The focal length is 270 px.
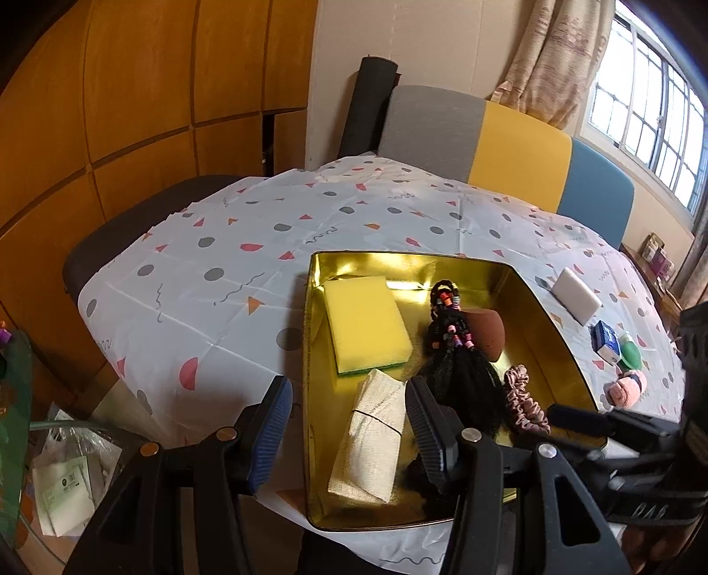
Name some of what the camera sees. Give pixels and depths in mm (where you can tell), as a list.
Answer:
- counter (198, 265): 363 mm
- small blue box (606, 343)
- folded cream cloth (374, 438): 186 mm

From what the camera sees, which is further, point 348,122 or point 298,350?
point 348,122

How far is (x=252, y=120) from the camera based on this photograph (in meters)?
0.891

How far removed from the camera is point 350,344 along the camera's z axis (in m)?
0.244

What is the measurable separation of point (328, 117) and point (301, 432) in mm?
1522

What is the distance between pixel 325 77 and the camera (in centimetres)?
104.8

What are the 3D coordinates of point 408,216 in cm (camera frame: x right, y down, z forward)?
(12.4, -18.9, 52.3)

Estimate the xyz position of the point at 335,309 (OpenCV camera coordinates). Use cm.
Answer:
(-1.2, 0.0, 27.0)

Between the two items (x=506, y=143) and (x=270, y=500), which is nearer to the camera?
(x=270, y=500)

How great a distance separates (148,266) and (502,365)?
529 millimetres

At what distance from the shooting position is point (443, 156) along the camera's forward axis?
88.5 centimetres

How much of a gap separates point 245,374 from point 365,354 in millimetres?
117

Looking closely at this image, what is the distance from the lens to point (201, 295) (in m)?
0.317

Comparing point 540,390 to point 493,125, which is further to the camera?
point 493,125

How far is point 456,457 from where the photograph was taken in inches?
2.70

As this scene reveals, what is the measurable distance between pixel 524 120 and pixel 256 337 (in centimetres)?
115.2

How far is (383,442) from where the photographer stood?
0.610 ft

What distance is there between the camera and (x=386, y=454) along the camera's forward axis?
17.8 centimetres
